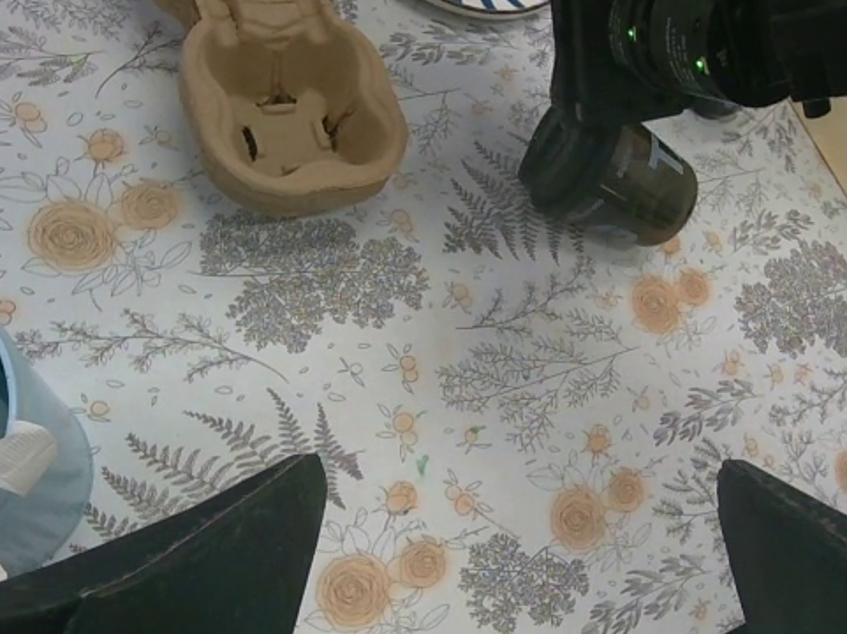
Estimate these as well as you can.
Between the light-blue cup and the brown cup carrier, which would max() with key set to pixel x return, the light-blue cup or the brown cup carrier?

the brown cup carrier

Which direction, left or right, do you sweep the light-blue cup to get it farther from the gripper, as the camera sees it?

left

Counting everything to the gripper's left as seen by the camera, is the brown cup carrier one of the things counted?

yes

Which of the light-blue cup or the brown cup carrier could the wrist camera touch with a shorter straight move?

the light-blue cup

